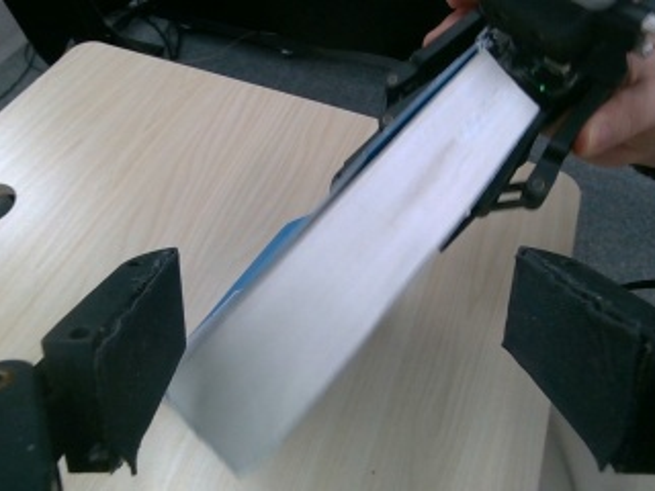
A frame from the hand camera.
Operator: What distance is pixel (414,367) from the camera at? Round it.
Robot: ~34 cm
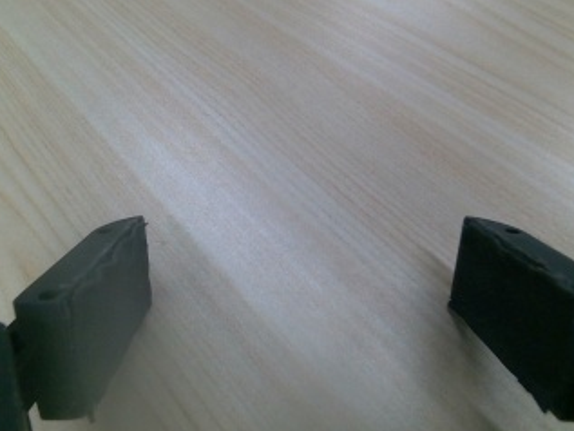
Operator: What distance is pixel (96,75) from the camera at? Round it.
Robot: ~14 cm
